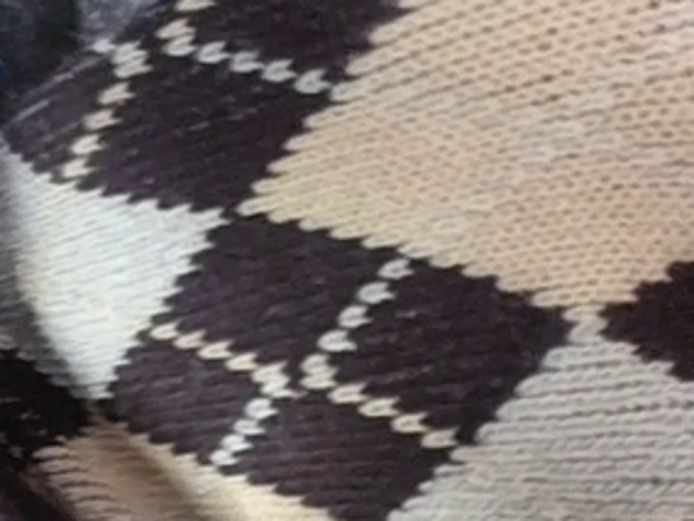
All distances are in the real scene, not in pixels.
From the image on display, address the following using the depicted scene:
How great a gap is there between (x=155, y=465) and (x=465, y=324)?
44 mm

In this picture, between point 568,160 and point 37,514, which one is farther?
point 37,514

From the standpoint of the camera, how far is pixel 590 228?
0.069 m

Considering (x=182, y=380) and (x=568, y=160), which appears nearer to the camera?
(x=568, y=160)

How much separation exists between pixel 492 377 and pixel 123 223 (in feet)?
0.140

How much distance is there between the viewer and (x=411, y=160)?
0.074 m

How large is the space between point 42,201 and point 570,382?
0.205 ft

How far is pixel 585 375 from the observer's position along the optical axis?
71mm

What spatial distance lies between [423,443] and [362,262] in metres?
0.018

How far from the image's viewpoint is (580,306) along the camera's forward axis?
0.071m

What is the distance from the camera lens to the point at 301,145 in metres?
0.078

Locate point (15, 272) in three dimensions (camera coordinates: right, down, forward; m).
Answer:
(-0.041, 0.001, 0.100)

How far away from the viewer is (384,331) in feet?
0.260

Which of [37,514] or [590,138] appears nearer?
[590,138]

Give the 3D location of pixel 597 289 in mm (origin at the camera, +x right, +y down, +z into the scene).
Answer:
(21, 2, 70)

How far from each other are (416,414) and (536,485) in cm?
1.3

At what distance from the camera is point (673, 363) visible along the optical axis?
67 millimetres

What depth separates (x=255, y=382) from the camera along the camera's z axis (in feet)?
0.284

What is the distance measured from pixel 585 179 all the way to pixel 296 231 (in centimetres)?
2.8

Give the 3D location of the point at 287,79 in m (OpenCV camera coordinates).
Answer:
(-0.005, -0.017, 0.077)

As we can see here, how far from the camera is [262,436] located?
8.8 centimetres
